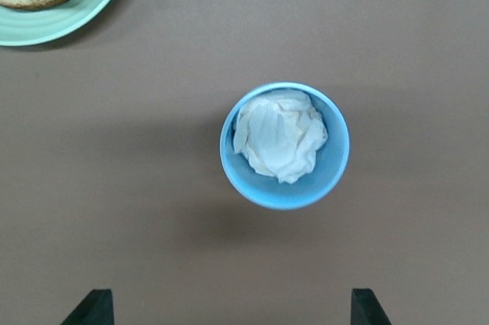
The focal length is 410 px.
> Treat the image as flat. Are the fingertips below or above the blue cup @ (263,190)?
Below
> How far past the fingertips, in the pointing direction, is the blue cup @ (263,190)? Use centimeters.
12 centimeters
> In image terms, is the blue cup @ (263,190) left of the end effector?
Nope
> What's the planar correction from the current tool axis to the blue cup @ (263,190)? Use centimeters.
Right by 1 centimeter, up by 2 centimeters
